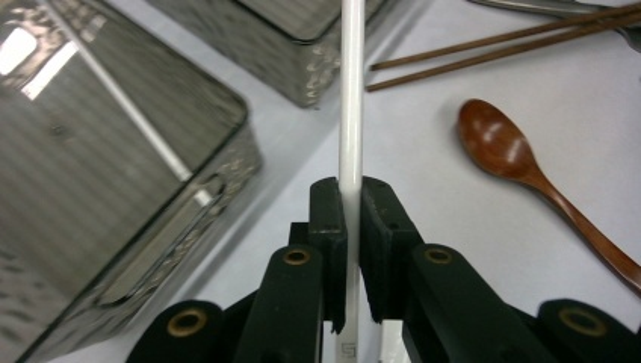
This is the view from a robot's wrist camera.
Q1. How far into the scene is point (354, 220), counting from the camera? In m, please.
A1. Depth: 0.096 meters.

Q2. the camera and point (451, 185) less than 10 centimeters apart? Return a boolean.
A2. False

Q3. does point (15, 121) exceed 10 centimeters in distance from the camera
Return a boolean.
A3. True

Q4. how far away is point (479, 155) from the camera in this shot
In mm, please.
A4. That's 223 millimeters.

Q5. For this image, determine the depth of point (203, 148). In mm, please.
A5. Maybe 228 millimeters.

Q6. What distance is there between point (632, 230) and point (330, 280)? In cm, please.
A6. They're about 26.4 centimeters apart.

